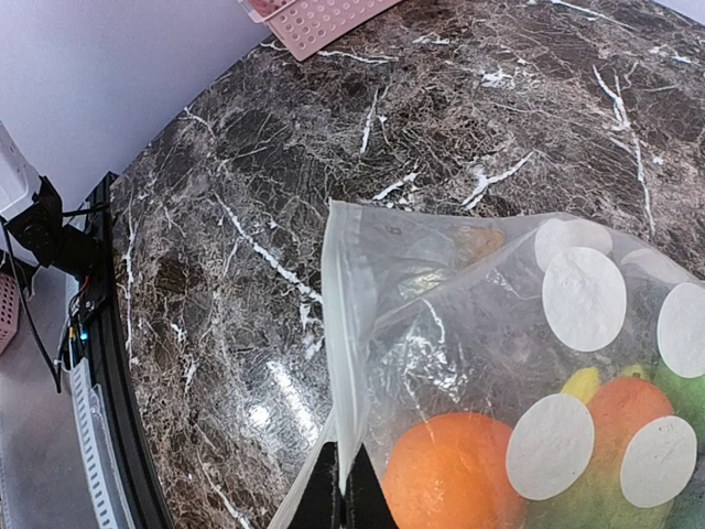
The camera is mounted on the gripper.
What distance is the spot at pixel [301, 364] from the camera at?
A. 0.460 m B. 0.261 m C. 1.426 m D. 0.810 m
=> B
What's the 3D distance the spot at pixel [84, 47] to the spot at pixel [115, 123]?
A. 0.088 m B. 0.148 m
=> B
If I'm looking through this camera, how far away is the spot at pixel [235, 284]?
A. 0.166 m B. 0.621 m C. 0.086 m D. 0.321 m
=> D
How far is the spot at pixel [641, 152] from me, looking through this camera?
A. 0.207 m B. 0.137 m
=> A
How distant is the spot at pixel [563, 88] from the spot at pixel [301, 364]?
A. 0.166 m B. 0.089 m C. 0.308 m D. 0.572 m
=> C
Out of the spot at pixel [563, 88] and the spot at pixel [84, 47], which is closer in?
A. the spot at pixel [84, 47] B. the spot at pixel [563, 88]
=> B
